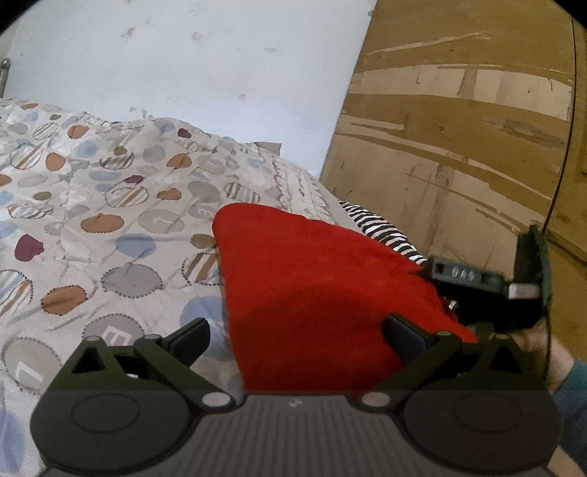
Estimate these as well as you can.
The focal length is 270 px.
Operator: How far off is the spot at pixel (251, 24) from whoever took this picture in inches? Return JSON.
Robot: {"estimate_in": 42.9}
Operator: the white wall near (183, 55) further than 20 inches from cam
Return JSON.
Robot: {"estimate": true}
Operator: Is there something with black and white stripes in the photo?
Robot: Yes, a black-and-white striped item is partly visible behind the red fabric.
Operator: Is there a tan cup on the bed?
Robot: No, there isn't.
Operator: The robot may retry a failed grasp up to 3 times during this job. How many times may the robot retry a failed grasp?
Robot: Up to 3 times
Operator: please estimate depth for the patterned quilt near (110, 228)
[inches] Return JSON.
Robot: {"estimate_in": 11.3}
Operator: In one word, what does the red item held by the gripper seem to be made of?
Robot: Fabric
